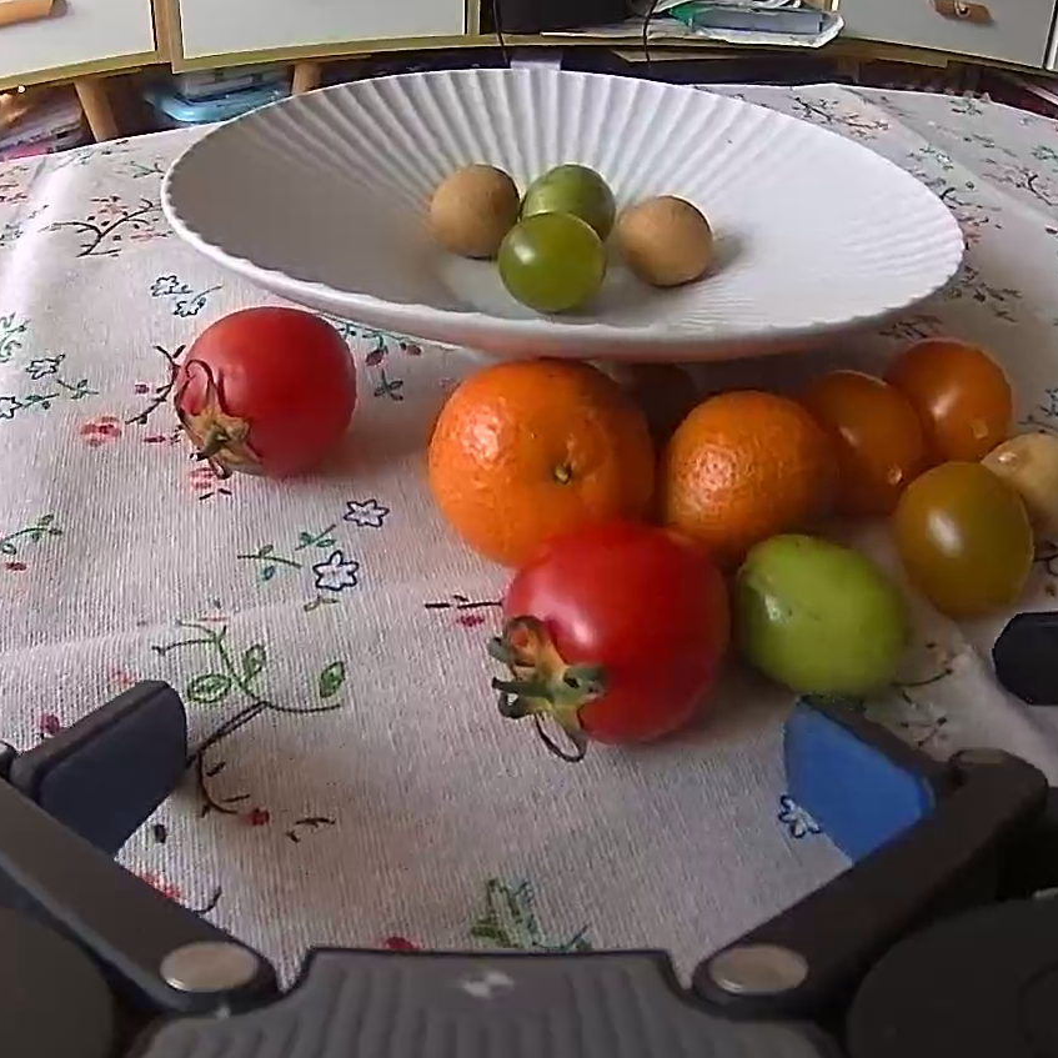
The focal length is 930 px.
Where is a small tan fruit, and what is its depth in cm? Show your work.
Location: (663, 235)
Endpoints: (652, 198), (681, 284)
Apparent size = √((681 − 652)² + (284 − 198)²) = 91 px
Actual size ≈ 2.5 cm
Depth = focal length × actual size / apparent size = 930 × 2.5 / 91 = 25.5 cm
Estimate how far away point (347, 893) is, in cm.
12.9
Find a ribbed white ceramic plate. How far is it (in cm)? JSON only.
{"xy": [310, 195], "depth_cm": 25.4}
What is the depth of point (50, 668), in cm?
15.6
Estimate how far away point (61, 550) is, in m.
0.18
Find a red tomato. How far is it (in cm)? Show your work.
Location: (267, 381)
Endpoints: (175, 391), (356, 391)
Apparent size = 356 − 175 = 181 px
Actual size ≈ 3.8 cm
Depth = focal length × actual size / apparent size = 930 × 3.8 / 181 = 19.5 cm
